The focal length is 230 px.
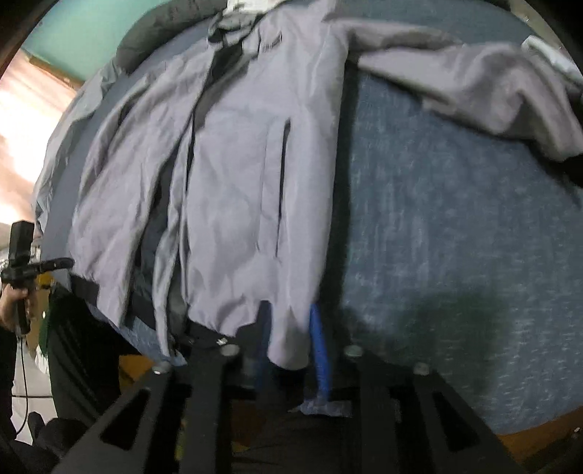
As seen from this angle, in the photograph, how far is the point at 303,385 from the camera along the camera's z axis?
0.445 feet

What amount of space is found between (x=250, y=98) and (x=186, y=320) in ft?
0.814

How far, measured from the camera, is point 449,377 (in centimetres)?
10.3

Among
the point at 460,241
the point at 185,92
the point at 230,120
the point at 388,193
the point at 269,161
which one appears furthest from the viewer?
the point at 185,92

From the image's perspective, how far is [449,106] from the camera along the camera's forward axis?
0.134 meters

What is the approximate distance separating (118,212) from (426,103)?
403 millimetres

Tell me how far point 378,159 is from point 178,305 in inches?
8.35

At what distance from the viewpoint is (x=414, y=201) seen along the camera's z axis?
145mm

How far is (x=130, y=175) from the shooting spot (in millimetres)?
277

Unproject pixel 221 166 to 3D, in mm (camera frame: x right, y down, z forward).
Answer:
(-66, -67, 198)

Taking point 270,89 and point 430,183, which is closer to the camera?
point 430,183

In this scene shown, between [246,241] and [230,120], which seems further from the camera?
[230,120]

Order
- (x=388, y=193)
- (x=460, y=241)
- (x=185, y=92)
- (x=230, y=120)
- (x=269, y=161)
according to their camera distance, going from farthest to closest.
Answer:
(x=185, y=92)
(x=230, y=120)
(x=269, y=161)
(x=388, y=193)
(x=460, y=241)

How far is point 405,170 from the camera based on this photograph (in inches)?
6.11

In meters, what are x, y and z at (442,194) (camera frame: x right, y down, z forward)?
(0.114, -0.034, 0.141)

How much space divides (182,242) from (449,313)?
0.725 feet

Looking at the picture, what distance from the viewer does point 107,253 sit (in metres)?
0.241

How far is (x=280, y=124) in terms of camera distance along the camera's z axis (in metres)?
0.187

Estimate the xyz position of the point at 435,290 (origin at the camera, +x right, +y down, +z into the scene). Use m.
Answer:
(0.095, 0.034, 0.124)

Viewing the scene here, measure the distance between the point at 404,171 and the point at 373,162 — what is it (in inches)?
1.07

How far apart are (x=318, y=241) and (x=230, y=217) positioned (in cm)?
8.0

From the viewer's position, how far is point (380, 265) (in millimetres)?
142
